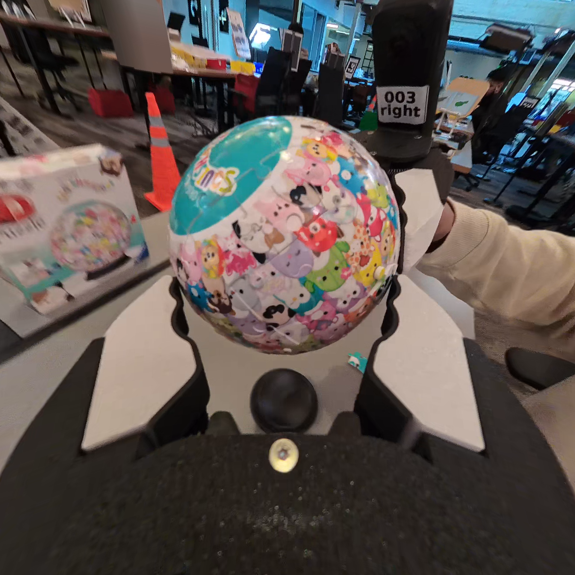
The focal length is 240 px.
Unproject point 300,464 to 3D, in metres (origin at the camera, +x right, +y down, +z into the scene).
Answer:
(0.003, 0.035, 0.048)

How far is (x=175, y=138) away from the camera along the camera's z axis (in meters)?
3.13

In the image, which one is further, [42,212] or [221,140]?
[42,212]

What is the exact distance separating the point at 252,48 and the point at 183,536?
4939mm

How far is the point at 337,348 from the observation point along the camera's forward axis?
40.3 centimetres

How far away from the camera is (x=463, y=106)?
6.272 feet

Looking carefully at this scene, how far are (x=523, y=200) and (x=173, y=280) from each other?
5.03 metres

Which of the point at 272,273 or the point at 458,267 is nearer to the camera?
the point at 272,273

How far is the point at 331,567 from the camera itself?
0.04 meters

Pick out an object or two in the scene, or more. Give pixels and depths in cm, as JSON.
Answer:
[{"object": "small black stand", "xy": [284, 401], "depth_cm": 31.1}, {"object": "puzzle ball", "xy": [284, 236], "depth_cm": 8.6}, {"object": "grey desk", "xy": [46, 370], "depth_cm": 30.9}]

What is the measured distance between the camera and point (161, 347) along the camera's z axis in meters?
0.08

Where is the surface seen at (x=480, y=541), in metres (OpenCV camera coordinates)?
(0.031, 0.041, 0.039)

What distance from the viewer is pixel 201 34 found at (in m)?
4.56

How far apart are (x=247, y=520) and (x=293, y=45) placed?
12.199 feet

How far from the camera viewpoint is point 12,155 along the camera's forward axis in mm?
1201

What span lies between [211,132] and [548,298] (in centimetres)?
403.7

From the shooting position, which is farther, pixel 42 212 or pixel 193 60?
pixel 193 60

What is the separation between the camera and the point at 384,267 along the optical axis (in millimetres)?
105
